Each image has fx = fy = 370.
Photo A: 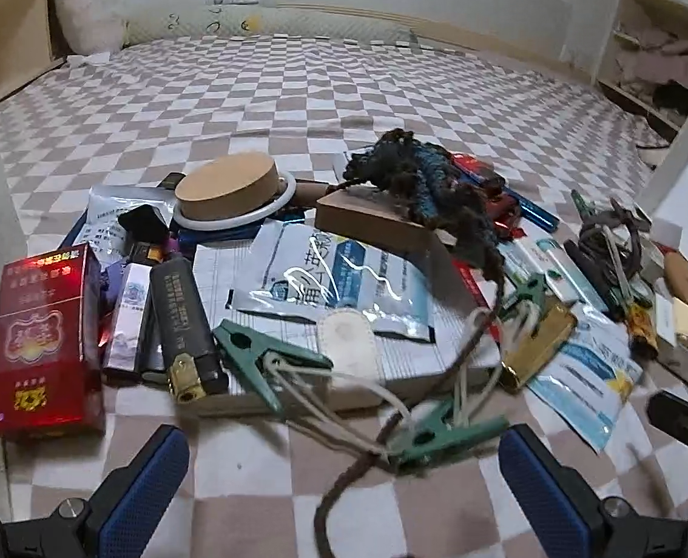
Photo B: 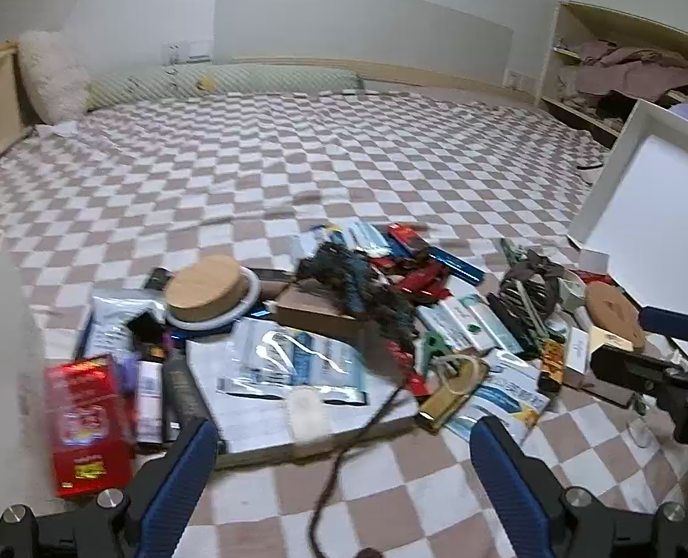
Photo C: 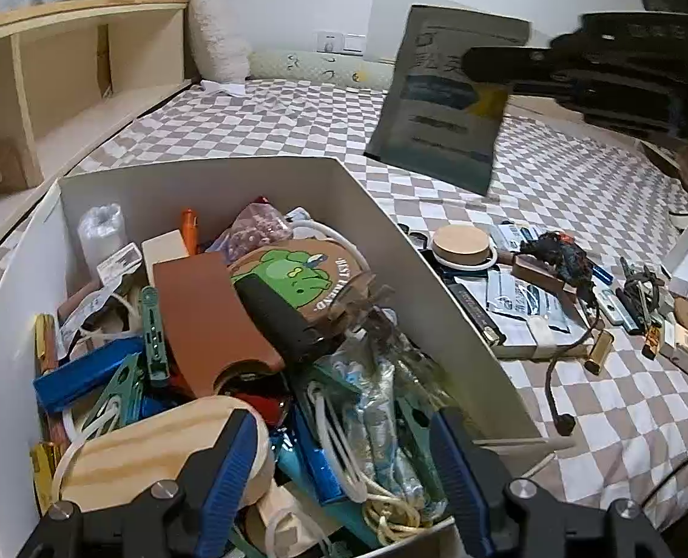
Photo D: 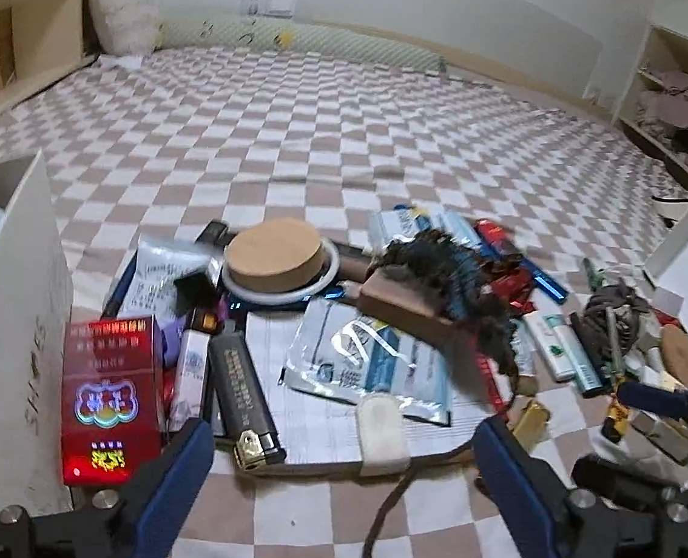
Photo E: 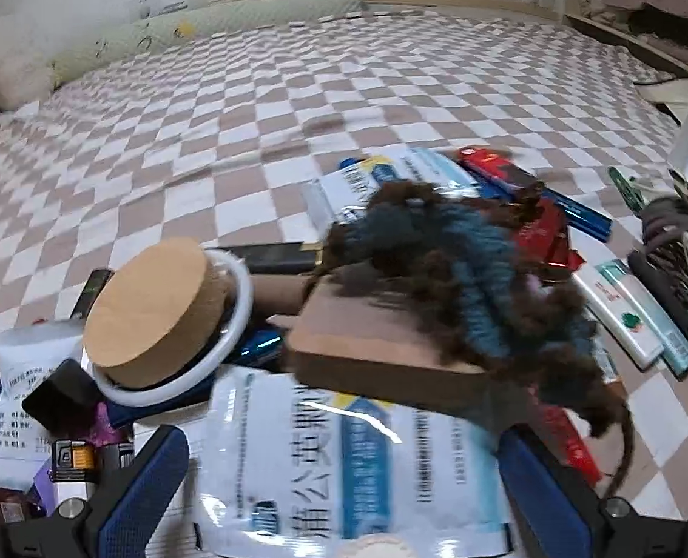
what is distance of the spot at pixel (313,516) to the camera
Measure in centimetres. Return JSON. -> {"answer_cm": 9.3}
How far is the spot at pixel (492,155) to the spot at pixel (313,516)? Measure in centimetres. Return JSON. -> {"answer_cm": 24.4}
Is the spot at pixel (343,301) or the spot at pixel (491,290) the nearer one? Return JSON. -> {"answer": "spot at pixel (491,290)"}
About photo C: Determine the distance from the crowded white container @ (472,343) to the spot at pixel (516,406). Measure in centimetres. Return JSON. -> {"answer_cm": 4.3}
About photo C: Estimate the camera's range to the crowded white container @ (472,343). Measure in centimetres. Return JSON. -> {"answer_cm": 18.8}
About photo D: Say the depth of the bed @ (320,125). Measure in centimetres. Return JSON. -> {"answer_cm": 53.9}
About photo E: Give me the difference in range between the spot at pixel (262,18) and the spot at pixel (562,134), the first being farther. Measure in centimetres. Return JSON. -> {"answer_cm": 46.9}
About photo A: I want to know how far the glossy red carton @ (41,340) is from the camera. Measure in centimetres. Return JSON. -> {"answer_cm": 12.0}
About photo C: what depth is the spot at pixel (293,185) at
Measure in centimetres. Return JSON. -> {"answer_cm": 34.1}
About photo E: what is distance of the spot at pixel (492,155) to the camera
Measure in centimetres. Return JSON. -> {"answer_cm": 24.0}
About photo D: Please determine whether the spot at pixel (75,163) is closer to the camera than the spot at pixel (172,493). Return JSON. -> {"answer": false}
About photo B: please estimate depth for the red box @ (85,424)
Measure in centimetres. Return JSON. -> {"answer_cm": 17.2}
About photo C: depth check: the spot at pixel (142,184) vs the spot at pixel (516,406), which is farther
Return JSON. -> {"answer": "spot at pixel (142,184)"}
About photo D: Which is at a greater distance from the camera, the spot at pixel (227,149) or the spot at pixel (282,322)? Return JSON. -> {"answer": "spot at pixel (227,149)"}
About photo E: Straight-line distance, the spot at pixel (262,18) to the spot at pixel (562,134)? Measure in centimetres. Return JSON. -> {"answer_cm": 85.3}
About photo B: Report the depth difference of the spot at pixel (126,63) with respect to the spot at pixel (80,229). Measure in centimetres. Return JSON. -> {"answer_cm": 54.8}
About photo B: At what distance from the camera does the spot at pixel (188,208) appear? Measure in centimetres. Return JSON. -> {"answer_cm": 46.1}
